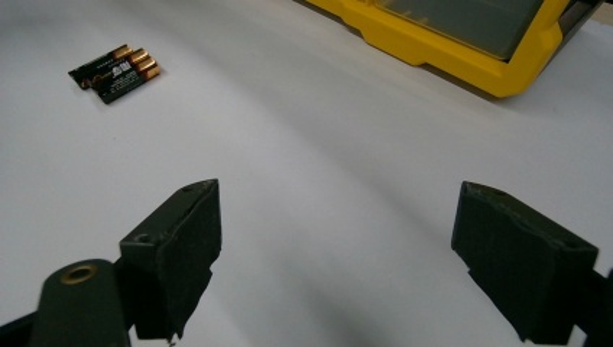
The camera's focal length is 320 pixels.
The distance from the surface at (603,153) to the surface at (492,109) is 67 millimetres.
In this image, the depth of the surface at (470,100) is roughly 223 millimetres.
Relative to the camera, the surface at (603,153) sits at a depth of 191 millimetres.
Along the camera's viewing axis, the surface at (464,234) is 92 millimetres out.
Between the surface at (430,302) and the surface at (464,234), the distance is 69 millimetres.
